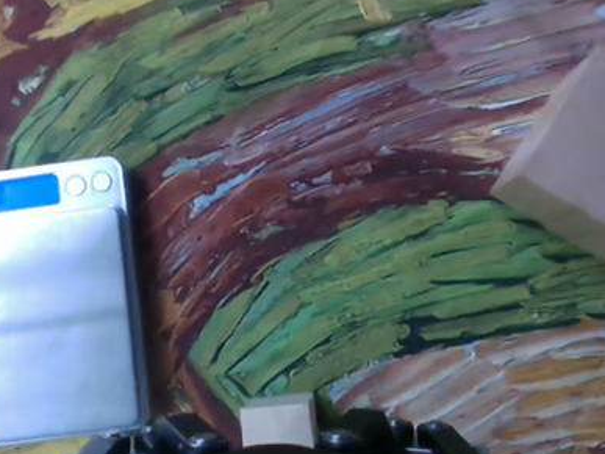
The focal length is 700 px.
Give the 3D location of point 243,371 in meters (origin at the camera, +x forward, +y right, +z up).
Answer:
(0.327, -0.028, -0.067)

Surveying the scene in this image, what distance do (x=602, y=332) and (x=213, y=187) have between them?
18.8 centimetres

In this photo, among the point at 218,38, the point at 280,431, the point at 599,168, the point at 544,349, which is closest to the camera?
the point at 599,168

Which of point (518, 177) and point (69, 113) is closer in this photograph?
point (518, 177)

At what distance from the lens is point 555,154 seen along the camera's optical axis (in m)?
0.265

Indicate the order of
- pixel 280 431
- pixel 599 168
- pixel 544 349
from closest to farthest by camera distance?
pixel 599 168
pixel 280 431
pixel 544 349

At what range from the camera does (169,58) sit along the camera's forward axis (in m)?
0.341

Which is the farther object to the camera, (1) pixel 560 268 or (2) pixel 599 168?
(1) pixel 560 268

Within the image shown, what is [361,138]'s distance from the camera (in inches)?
13.04

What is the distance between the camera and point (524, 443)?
0.315 m

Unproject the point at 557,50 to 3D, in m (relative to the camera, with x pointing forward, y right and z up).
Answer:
(0.328, 0.117, 0.081)

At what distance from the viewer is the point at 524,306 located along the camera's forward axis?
0.320 meters

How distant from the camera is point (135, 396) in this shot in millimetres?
316

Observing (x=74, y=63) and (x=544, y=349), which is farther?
(x=74, y=63)

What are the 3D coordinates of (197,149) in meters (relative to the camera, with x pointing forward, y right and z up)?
(0.337, -0.050, 0.037)

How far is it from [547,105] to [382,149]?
0.074 metres

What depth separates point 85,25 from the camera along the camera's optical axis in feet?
1.134

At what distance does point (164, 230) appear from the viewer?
33.5 centimetres

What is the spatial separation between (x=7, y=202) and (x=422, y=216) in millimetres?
195

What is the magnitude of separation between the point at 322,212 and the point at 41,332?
141 mm

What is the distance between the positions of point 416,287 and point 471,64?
0.106 metres

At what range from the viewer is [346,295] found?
0.326m

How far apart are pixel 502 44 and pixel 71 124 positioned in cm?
20.8
